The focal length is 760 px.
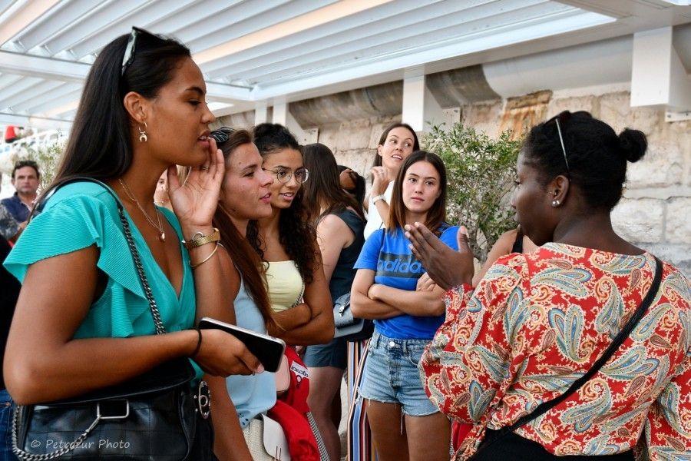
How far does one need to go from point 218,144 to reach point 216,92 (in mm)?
5302

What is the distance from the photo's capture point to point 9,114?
11.2 meters

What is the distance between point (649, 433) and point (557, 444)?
0.35 meters

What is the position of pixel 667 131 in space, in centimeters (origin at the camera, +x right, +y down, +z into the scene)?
(199, -61, 470)

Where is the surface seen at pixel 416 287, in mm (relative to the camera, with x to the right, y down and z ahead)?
(346, 278, 3705)

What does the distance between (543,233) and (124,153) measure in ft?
3.78

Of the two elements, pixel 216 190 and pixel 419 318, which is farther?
pixel 419 318

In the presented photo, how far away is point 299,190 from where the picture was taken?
3.26 m

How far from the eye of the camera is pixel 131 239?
1.68m

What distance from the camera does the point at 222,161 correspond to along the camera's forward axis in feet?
7.02

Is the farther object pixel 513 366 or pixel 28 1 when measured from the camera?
pixel 28 1

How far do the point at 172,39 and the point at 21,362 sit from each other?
892 millimetres

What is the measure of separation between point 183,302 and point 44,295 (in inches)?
17.2

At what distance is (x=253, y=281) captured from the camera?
8.27 feet

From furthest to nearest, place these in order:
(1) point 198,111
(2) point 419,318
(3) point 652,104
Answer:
(3) point 652,104, (2) point 419,318, (1) point 198,111

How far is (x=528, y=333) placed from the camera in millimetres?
1939

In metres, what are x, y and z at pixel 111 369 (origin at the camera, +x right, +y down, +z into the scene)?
(-0.48, 0.28, 1.56)

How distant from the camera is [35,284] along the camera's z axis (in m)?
1.49

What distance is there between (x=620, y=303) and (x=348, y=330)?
237cm

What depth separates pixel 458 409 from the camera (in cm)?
210

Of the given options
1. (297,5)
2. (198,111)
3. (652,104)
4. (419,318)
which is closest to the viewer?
(198,111)

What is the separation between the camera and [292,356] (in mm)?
2820

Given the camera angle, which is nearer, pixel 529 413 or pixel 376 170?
pixel 529 413
